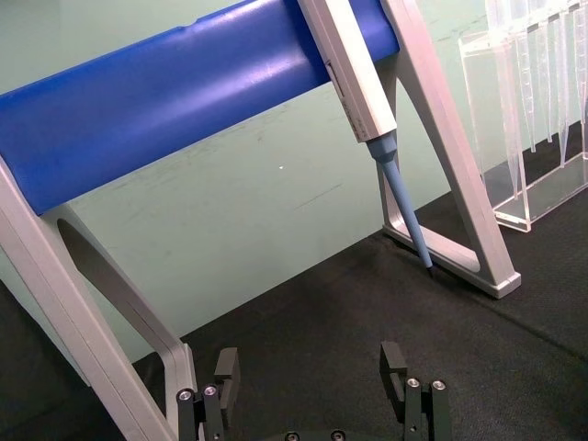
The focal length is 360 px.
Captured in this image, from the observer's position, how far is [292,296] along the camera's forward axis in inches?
16.10

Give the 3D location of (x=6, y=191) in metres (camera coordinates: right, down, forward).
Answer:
(-0.170, -0.014, 0.211)

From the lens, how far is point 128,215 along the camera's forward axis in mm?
655

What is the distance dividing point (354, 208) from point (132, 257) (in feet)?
1.564

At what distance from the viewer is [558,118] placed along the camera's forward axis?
0.443 m

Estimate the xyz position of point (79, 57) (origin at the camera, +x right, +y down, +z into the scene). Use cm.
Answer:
(-33.3, -24.3, 55.2)

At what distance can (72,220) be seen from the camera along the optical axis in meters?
0.266

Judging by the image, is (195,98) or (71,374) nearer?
(195,98)

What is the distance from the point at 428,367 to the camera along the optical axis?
0.887ft

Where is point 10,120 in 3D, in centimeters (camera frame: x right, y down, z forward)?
(-17.1, -5.6, 21.4)

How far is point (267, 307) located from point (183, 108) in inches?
9.84

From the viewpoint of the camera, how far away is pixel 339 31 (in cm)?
21.9

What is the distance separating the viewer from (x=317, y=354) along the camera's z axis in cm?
32.2

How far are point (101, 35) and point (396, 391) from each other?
637 millimetres

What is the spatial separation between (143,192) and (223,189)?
14.4cm

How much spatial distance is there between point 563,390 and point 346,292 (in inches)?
7.66

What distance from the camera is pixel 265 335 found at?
0.370 meters

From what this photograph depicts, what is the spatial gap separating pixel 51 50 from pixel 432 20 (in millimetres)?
737

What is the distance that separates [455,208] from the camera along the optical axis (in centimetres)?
41.6

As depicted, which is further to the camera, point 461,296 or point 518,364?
point 461,296

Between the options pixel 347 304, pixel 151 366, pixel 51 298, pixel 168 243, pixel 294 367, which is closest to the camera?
pixel 51 298

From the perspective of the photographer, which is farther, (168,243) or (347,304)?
(168,243)

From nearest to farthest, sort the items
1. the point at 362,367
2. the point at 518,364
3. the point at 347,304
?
the point at 518,364 < the point at 362,367 < the point at 347,304
